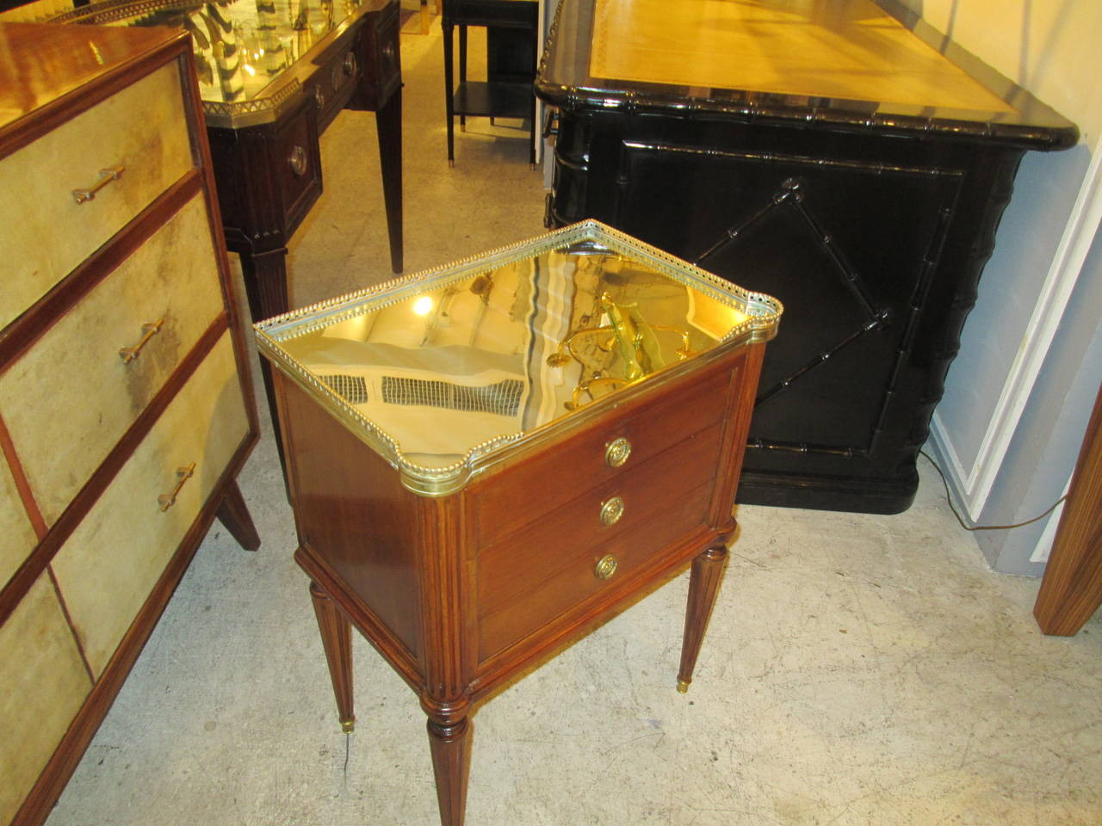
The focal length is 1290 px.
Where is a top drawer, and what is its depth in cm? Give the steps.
Location: (594, 449)
Edge pixels: (477, 520), (728, 381)
Apparent span = √((728 − 477)² + (520 − 381)²) = 287 px
Real span ≈ 36.9 cm
Distance = focal length × real span ÷ apparent span = 1290 × 36.9 ÷ 287 = 165.9 cm
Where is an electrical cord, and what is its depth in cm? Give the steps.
Location: (985, 527)
Edge pixels: (919, 453), (1042, 519)
Apparent span = √((1042 − 919)² + (519 − 453)²) = 140 px
Real span ≈ 28.9 cm
Distance = focal length × real span ÷ apparent span = 1290 × 28.9 ÷ 140 = 266.3 cm
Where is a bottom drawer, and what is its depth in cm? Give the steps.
Location: (136, 511)
Edge pixels: (79, 637), (232, 346)
Apparent span = √((232 − 79)² + (637 − 346)²) = 329 px
Real span ≈ 48.5 cm
Distance = focal length × real span ÷ apparent span = 1290 × 48.5 ÷ 329 = 190.2 cm
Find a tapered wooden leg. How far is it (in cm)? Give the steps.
Location: (268, 306)
Edge pixels: (263, 254), (283, 483)
Apparent span = √((283 − 263)² + (483 − 254)²) = 230 px
Real span ≈ 40.5 cm
Distance = focal length × real span ÷ apparent span = 1290 × 40.5 ÷ 230 = 227.2 cm
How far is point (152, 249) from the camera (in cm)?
188.3
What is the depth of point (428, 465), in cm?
149.5
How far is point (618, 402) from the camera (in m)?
1.639
